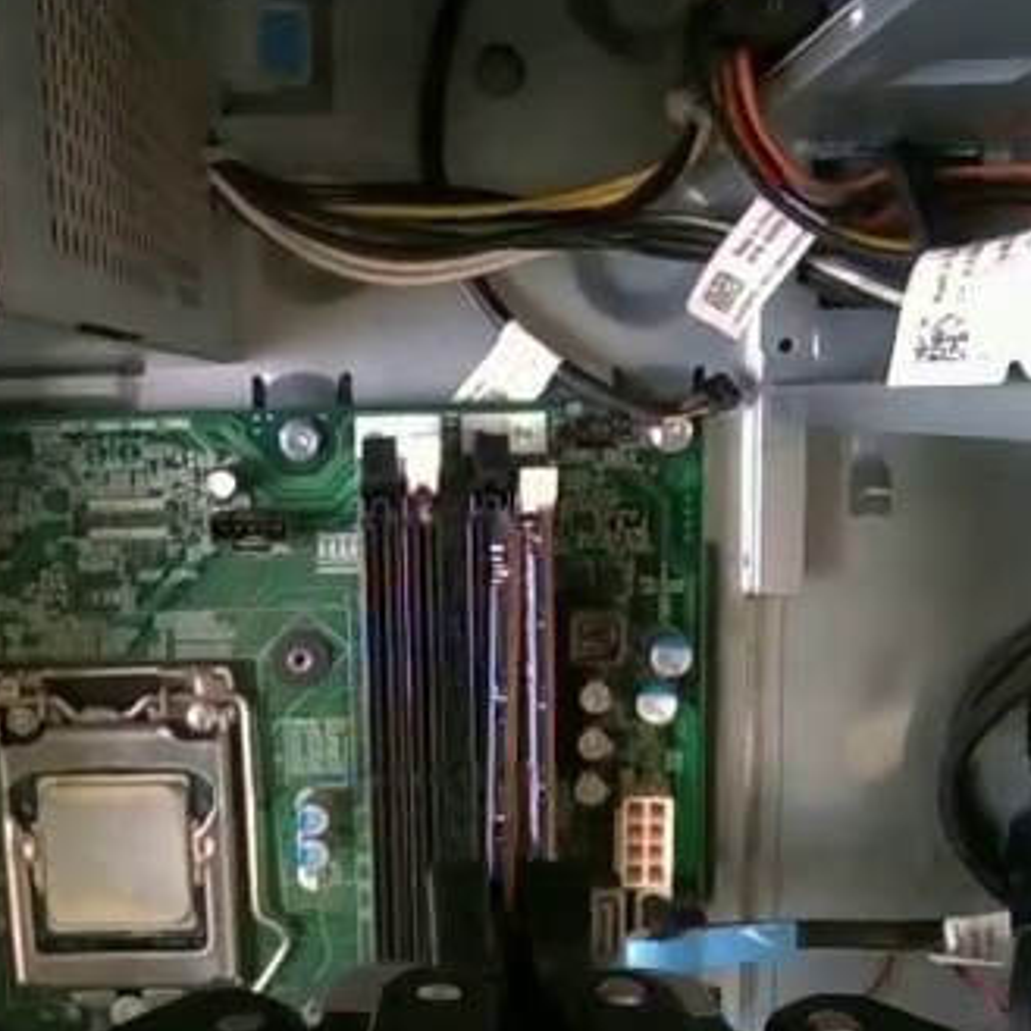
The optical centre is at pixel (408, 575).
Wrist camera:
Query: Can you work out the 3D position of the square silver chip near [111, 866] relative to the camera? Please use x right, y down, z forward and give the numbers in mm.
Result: (-60, 59, 248)
